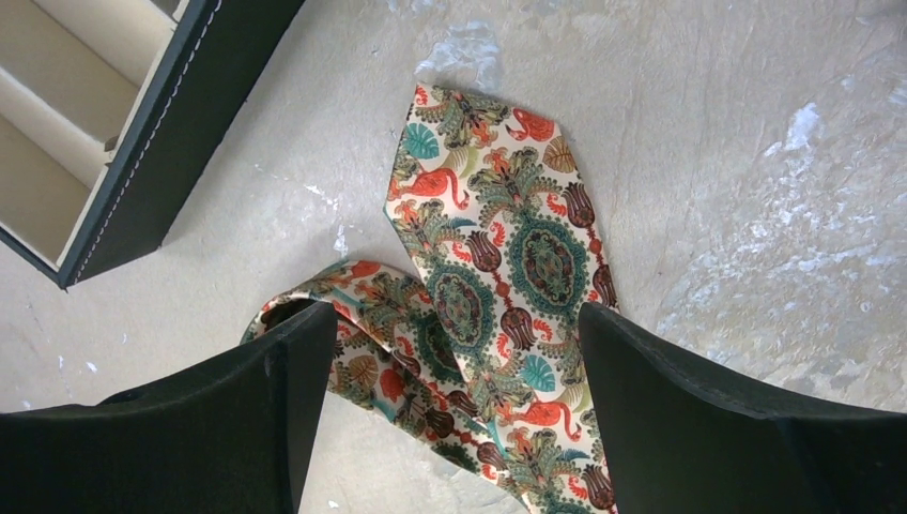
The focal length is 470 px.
What's the along-axis gap between the gripper tips and the black box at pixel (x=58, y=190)? I need it in mm.
Estimated 77 millimeters.
The black box sits on which side of the fingers, left or right?
Left, no doubt.
